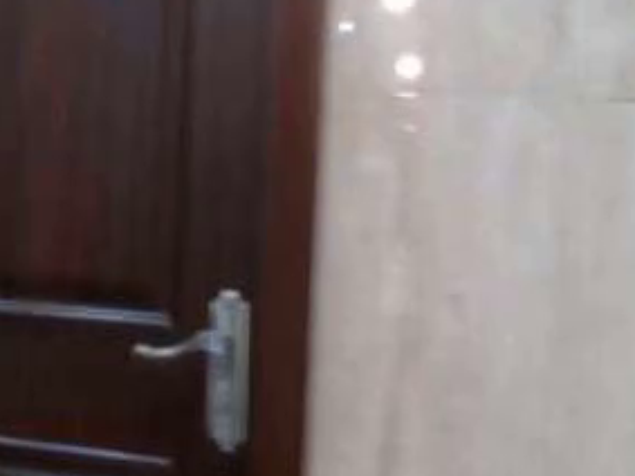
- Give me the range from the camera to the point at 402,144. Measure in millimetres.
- about 772 millimetres
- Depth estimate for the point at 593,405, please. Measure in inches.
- about 29.2 inches
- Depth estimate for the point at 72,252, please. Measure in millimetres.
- about 906 millimetres
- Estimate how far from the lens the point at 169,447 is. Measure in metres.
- about 0.877 metres
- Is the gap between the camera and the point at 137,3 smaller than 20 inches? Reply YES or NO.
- NO
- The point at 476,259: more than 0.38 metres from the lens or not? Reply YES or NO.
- YES
